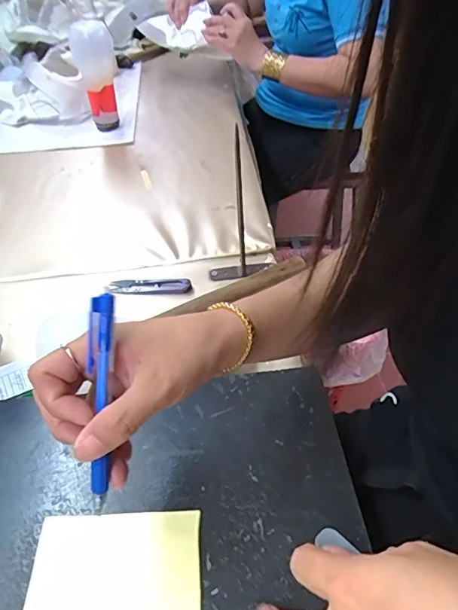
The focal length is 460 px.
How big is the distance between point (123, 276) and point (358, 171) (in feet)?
2.568

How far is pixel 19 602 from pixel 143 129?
0.748 meters

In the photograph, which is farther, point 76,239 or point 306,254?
point 306,254

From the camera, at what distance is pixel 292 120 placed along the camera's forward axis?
1.052m

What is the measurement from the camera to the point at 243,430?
38.5cm

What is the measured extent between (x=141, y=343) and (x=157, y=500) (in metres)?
0.146

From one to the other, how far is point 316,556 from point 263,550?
104mm

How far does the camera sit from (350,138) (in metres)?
1.110

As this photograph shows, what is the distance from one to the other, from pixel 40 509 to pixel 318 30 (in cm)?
93.5

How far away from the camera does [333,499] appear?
13.43 inches

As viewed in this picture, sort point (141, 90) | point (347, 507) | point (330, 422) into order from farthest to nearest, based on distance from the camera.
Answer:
point (141, 90) > point (330, 422) > point (347, 507)

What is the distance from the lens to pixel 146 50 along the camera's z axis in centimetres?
119.9

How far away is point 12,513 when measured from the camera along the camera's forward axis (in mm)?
342

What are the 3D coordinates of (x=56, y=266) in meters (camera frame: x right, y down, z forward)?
(-0.217, -0.048, 0.579)

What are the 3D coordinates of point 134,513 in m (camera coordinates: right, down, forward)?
(-0.069, 0.153, 0.337)

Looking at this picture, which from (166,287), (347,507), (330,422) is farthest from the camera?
(166,287)

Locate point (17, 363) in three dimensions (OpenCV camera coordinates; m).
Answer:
(-0.215, 0.059, 0.468)

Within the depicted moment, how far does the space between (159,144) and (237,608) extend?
0.723m

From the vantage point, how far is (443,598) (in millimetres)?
180

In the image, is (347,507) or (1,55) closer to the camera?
(347,507)

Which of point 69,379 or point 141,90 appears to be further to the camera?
point 141,90

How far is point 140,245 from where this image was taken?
1.951 feet

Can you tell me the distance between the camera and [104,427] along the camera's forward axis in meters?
0.244
